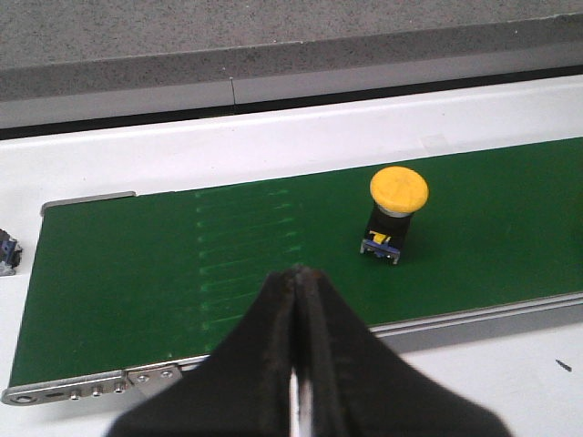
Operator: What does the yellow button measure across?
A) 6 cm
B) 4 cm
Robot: B)
